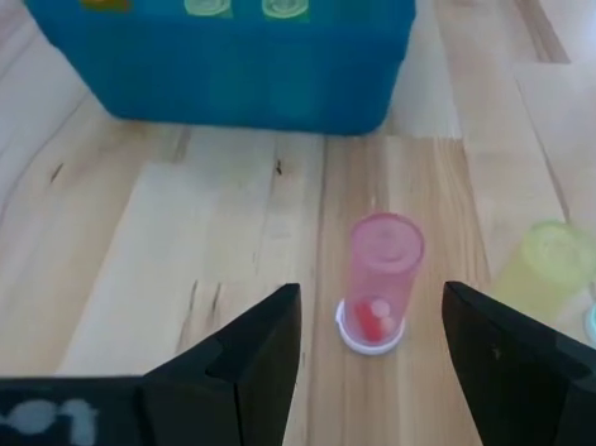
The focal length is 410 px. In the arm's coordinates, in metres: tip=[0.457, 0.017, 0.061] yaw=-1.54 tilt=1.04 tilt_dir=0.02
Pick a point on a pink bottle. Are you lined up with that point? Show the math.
Pink bottle: at (377, 292)
Spot straight below the gripper: (364, 383)
Error right in the image ~ 0.001 m
Error up in the image ~ 0.013 m
Image right, in the arm's axes = (cos(yaw), sin(yaw)) = (cos(-1.54), sin(-1.54)) = (0.031, -1.000)
Image up, in the arm's axes = (-sin(yaw), cos(yaw)) = (1.000, 0.031)
Move = error right * image right + error up * image up = 0.001 * (0.031, -1.000) + 0.013 * (1.000, 0.031) = (0.013, -0.001) m
New position = tip + move = (0.457, 0.017) + (0.013, -0.001) = (0.470, 0.016) m
Length of the move = sqrt(0.013**2 + (-0.001)**2) = 0.013 m
Lined up (within 0.02 m)? 0.013 < 0.02, so yes
